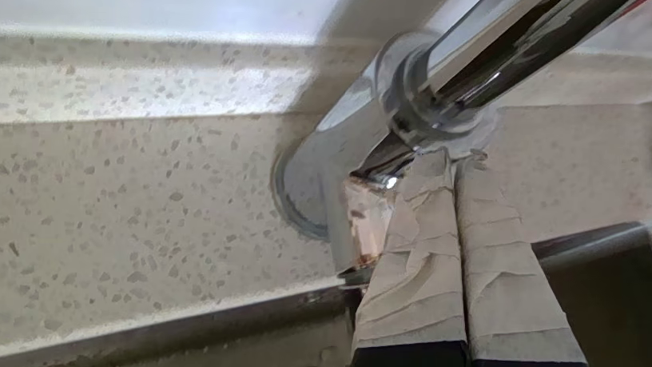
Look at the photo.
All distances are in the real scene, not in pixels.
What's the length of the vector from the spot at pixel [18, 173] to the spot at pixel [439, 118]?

0.150 meters.

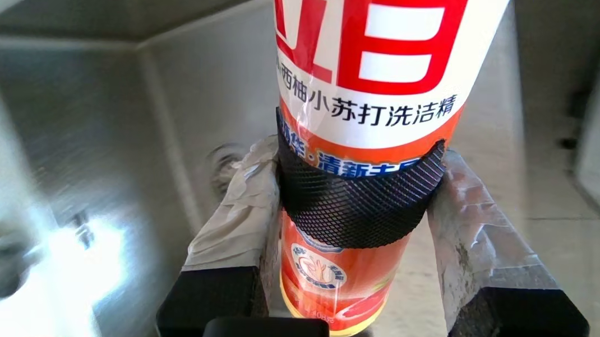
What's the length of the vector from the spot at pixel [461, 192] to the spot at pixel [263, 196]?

0.059 meters.

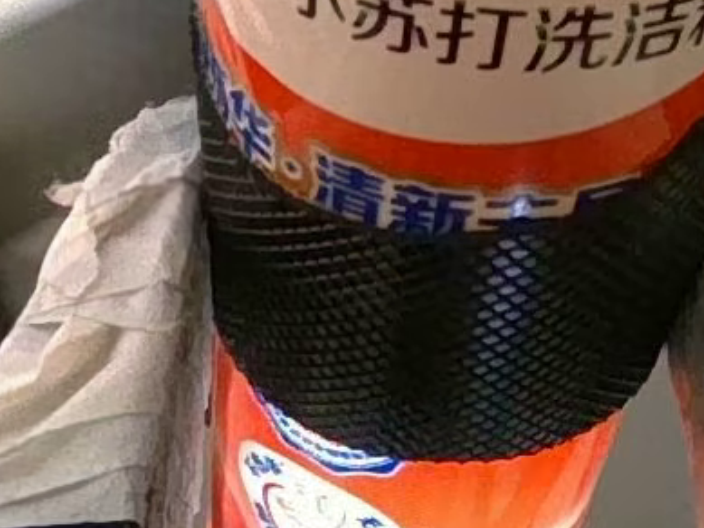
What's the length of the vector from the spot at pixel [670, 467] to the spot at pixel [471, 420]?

0.560 meters.

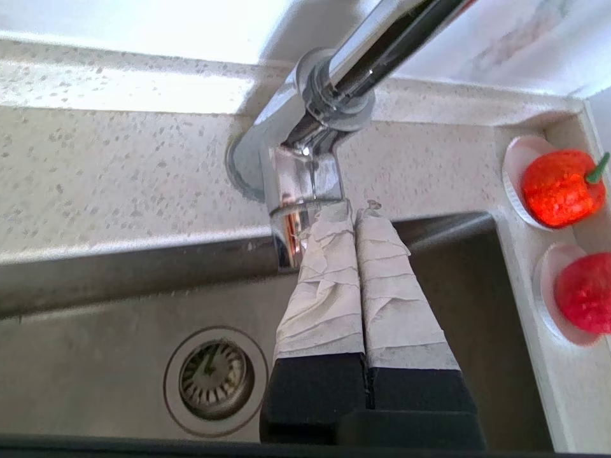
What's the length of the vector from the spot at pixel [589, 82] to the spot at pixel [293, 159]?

0.349 meters.

